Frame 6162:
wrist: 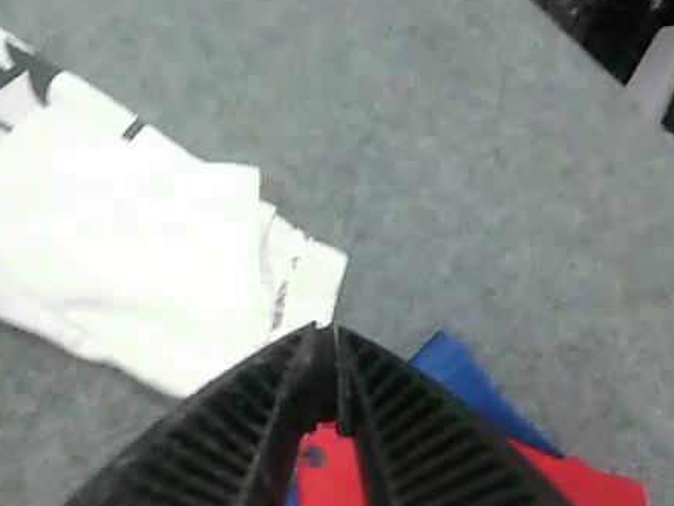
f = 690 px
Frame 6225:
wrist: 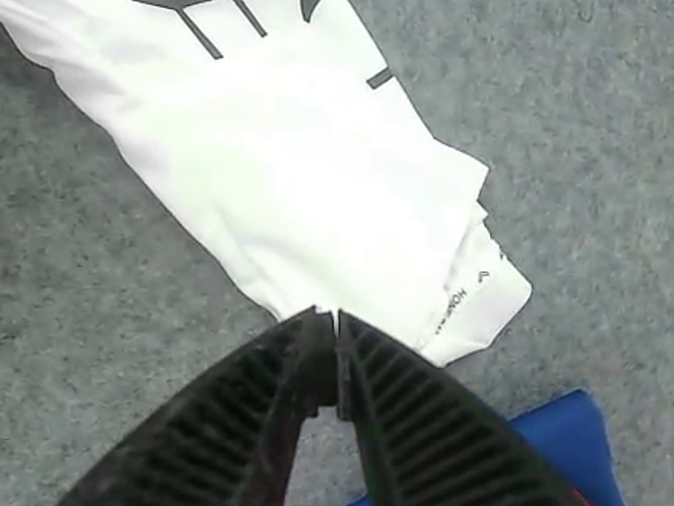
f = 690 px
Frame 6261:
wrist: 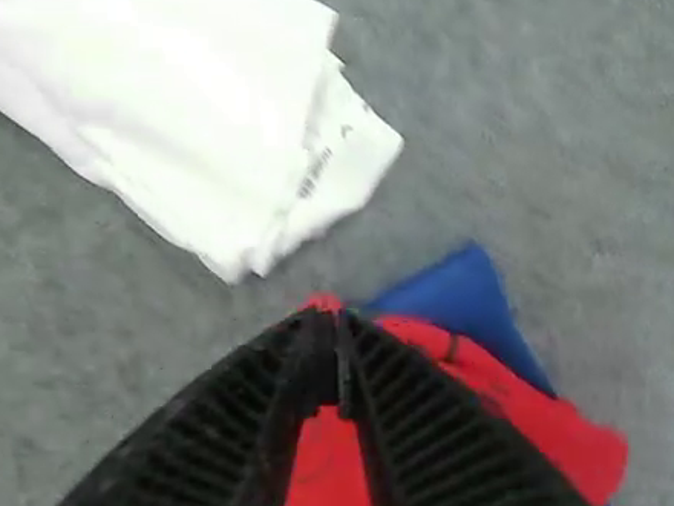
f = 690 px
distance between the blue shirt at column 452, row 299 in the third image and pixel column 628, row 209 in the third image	0.121 m
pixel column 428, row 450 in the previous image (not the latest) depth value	0.097 m
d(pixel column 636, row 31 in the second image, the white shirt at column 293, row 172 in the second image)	0.181 m
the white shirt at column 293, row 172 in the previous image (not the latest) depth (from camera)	0.287 m
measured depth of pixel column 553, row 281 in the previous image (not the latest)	0.324 m
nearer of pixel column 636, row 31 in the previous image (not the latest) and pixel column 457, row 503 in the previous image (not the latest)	pixel column 457, row 503 in the previous image (not the latest)
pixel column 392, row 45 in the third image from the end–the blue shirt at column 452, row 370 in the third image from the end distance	0.173 m
